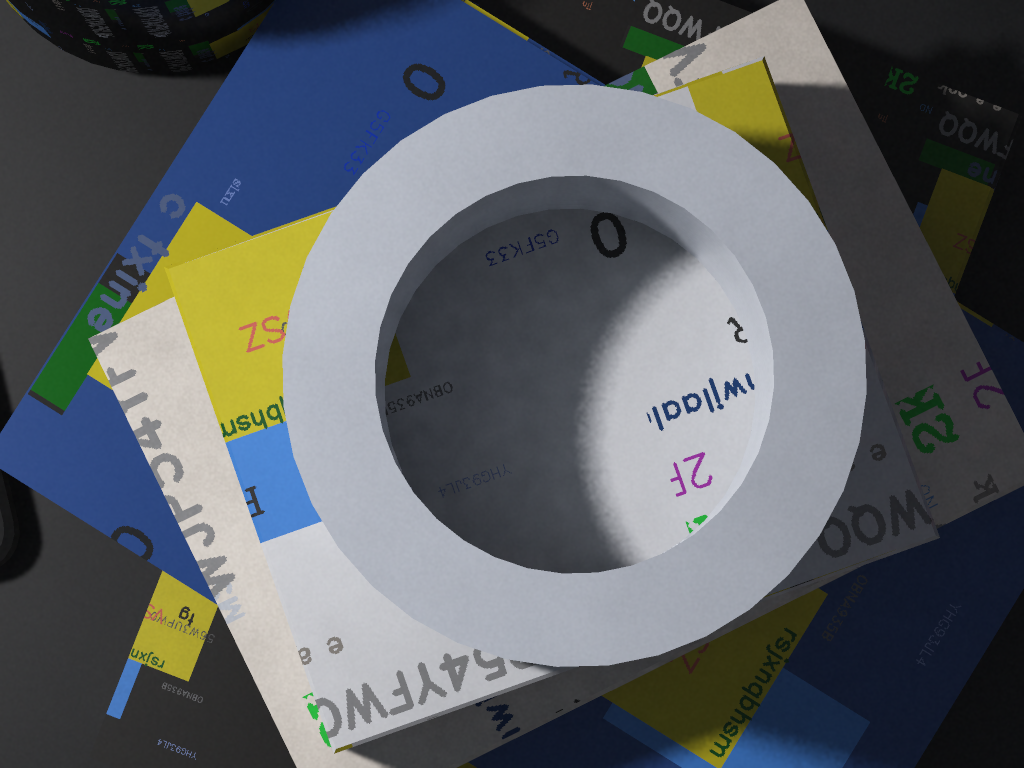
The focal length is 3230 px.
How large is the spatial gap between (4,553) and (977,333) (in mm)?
227

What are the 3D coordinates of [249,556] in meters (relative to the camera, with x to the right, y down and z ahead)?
(-0.056, 0.037, 0.692)

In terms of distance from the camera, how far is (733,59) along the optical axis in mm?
700

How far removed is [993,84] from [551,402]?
16.4 cm

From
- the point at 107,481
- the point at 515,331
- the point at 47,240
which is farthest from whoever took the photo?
the point at 47,240

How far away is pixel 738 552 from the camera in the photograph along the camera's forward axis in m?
0.611

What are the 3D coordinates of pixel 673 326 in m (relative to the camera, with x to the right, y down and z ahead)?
(0.033, -0.012, 0.663)

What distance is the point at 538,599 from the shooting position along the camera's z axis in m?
0.611

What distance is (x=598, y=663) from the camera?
610mm

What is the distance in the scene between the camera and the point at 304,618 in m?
0.658

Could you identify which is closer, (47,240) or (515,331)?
(515,331)

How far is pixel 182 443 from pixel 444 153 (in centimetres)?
11.2

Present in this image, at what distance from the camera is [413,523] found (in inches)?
24.08

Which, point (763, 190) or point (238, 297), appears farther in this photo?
point (238, 297)

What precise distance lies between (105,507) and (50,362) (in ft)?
0.112

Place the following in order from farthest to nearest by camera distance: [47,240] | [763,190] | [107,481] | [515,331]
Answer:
[47,240] → [107,481] → [515,331] → [763,190]

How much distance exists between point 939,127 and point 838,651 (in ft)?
0.400

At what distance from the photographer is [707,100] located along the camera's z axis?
667 millimetres

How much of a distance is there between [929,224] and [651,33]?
3.00 inches

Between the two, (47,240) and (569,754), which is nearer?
(569,754)

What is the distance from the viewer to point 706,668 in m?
0.704

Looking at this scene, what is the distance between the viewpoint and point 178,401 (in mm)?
695

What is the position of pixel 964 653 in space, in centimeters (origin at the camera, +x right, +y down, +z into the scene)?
(9.9, 5.9, 70.4)
